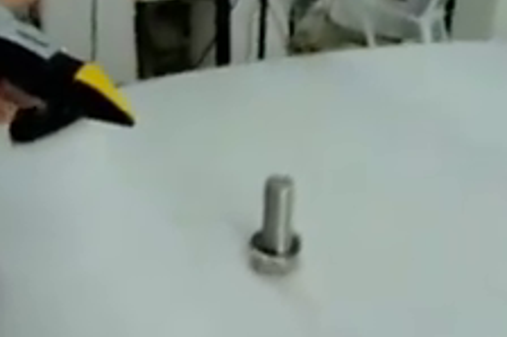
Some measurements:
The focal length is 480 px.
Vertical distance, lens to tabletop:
8.6 inches.
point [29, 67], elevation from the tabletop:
5.5 inches.
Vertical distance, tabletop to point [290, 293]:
0.0 inches.
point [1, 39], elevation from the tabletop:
6.3 inches.
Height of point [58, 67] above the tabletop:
5.4 inches.
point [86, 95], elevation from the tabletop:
4.7 inches.
